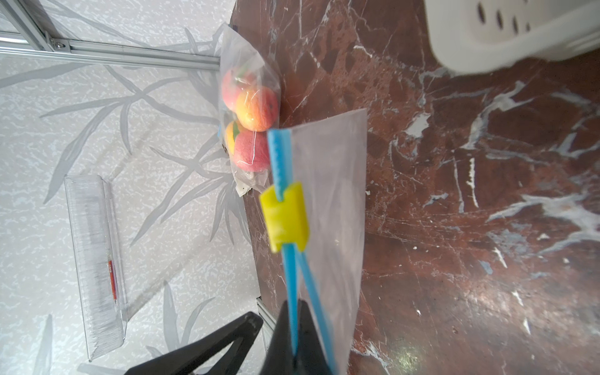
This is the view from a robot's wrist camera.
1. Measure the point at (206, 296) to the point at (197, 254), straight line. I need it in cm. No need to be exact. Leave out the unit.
12
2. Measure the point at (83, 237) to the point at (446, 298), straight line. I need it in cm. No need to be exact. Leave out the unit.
72
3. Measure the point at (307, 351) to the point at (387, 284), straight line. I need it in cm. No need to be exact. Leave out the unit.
19
